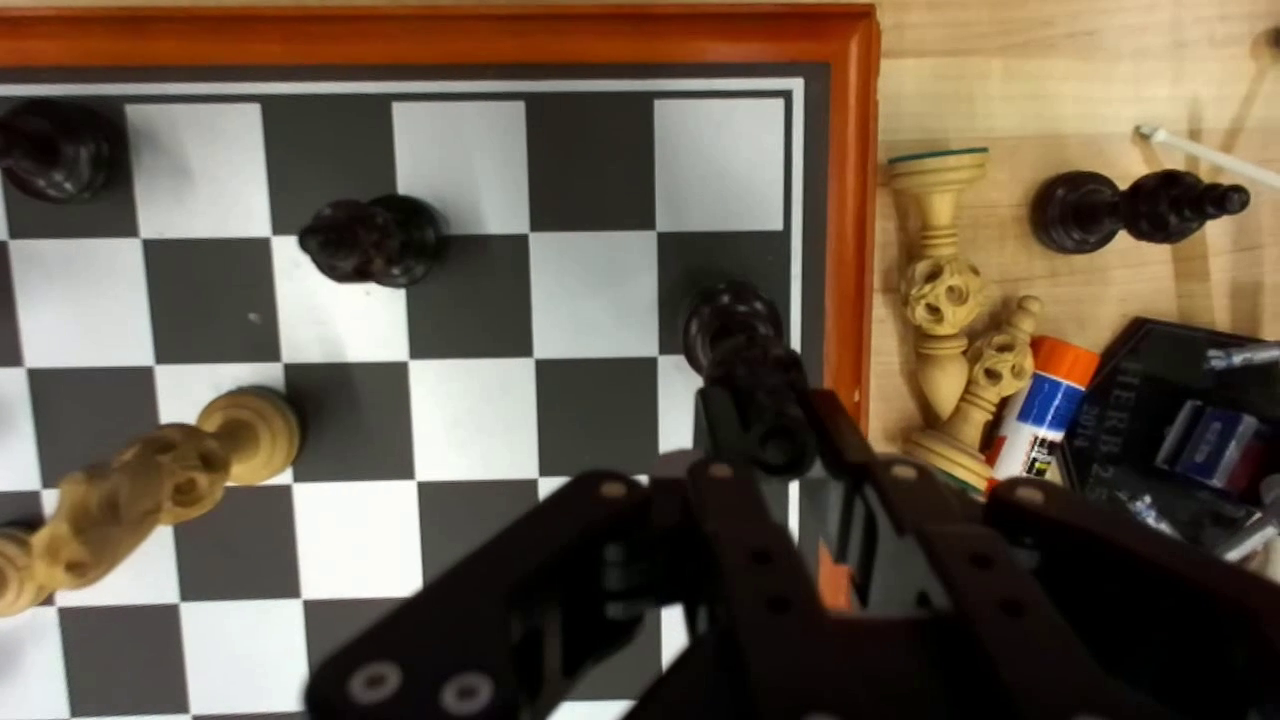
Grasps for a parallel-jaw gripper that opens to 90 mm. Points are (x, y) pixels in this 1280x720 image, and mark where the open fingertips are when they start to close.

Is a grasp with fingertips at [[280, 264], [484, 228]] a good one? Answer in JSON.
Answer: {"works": true}

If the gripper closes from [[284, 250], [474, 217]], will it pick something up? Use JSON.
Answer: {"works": true}

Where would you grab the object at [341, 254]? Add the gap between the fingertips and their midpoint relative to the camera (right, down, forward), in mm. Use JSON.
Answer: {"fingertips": [[334, 347], [418, 135]], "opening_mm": 63, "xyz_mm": [-72, -32, 200]}

